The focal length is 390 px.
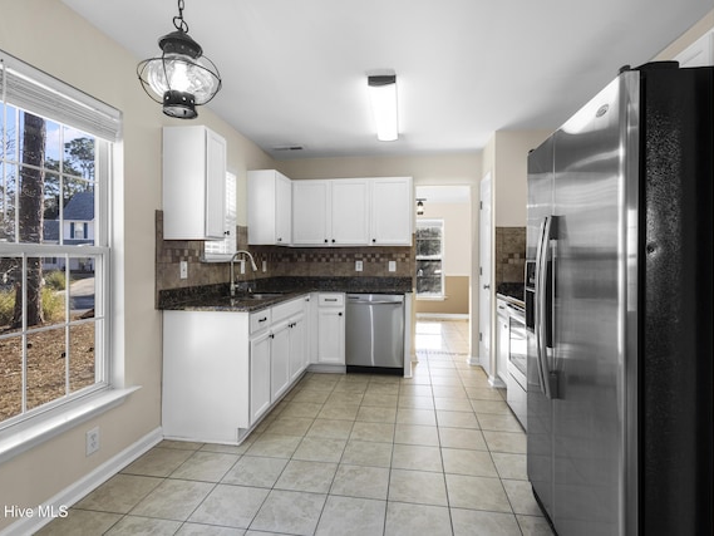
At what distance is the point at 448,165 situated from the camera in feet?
15.7

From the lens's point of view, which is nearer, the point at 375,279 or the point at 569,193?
the point at 569,193

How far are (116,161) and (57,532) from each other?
1.93 meters

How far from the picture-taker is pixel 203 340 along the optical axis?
2.68 meters

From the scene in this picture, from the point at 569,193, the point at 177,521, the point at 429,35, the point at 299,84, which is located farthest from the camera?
the point at 299,84

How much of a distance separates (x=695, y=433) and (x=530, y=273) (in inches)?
36.4

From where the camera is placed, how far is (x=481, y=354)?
4.62 m

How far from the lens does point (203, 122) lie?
3.25m

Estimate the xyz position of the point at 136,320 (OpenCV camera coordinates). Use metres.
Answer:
(-1.39, 0.33, 2.44)

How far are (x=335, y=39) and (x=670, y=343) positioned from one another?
7.22 feet

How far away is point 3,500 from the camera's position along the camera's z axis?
165cm

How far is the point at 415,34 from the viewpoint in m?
2.23

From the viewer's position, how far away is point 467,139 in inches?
166

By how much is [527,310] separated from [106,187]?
2.47 metres

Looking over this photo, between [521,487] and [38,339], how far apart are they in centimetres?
265

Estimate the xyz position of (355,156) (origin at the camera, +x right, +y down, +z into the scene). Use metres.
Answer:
(-0.02, -1.40, 4.88)

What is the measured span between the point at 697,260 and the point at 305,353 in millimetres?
3371

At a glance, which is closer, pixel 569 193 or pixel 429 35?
pixel 569 193

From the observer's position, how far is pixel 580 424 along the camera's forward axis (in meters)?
1.45

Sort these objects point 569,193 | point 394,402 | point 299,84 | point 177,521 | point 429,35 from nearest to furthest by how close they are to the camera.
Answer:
1. point 569,193
2. point 177,521
3. point 429,35
4. point 299,84
5. point 394,402

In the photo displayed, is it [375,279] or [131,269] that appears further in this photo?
[375,279]

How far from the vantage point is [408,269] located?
4.83 meters

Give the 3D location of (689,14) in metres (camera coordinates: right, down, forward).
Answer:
(1.74, -1.33, 2.05)
